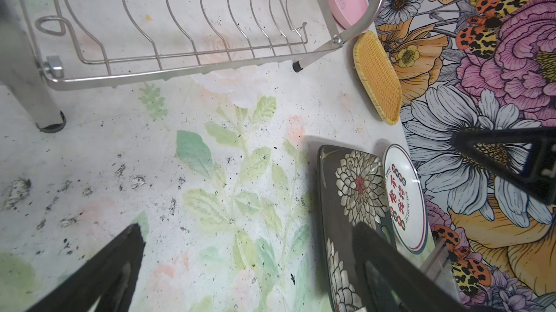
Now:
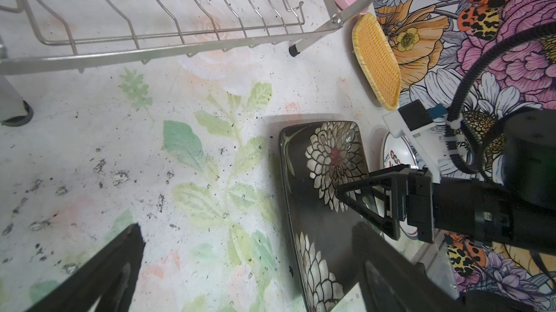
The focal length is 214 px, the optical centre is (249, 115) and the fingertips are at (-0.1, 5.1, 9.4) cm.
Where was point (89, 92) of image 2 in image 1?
[114, 103]
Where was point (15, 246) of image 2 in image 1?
[47, 240]
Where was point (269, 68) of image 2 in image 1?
[274, 83]
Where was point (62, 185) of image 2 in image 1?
[88, 187]
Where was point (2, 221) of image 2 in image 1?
[37, 217]
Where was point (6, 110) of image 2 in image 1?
[45, 118]
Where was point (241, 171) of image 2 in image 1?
[247, 179]
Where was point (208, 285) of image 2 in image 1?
[214, 287]
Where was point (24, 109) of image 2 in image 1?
[60, 118]
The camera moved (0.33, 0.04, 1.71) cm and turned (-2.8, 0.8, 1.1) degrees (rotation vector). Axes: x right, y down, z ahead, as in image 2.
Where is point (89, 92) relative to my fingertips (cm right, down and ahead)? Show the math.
Same point in image 1: (114, 103)
Lens distortion: small
Corrected for the turn = (114, 103) rotated by (2.8, -0.8, -1.1) degrees = (109, 95)
Shift in x = 109 - 89 = 20 px
Pixels from centre = 109 - 249 = -140 px
Depth = (focal length × move right - pixels from centre × move ahead) / shift = (214 × 0.33 - (-140) × 1.71) / 20 = (70.62 - (-239.4)) / 20 = 310.02 / 20 = 15.5 cm
Right of the camera ≈ -11.5 cm
Down from the camera ≈ -1.5 cm
From the fingertips = (right, down, depth) - fingertips = (-11.5, -1.5, 15.5) - (-0.1, 5.1, 9.4) = (-11.4, -6.6, 6.1) cm
Between the fingers? no
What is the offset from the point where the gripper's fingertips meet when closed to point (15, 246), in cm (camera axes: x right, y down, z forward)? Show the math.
Same point in image 1: (47, 240)
Lens distortion: small
Corrected for the turn = (47, 240) rotated by (2.8, -0.8, -1.1) degrees = (49, 232)
Shift in x = 49 - 15 = 34 px
Pixels from centre = 49 - 249 = -200 px
Depth = (focal length × move right - pixels from centre × move ahead) / shift = (214 × 0.33 - (-200) × 1.71) / 34 = (70.62 - (-342)) / 34 = 412.62 / 34 = 12.1 cm
Right of the camera ≈ -13.2 cm
Down from the camera ≈ 7.0 cm
From the fingertips = (right, down, depth) - fingertips = (-13.2, 7.0, 12.1) - (-0.1, 5.1, 9.4) = (-13.1, 1.9, 2.7) cm
Between the fingers? no
